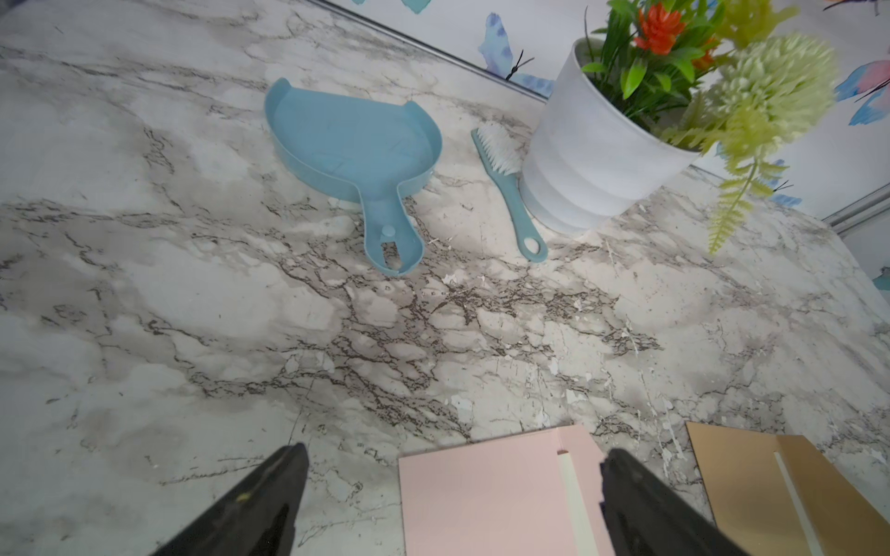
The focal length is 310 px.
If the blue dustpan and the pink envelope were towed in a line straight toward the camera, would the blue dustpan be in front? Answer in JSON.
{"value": "no"}
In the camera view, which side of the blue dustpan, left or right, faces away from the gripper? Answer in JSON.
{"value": "left"}
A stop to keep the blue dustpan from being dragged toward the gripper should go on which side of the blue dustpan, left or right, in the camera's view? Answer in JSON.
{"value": "right"}
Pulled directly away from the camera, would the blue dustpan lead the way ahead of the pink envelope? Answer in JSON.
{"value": "yes"}
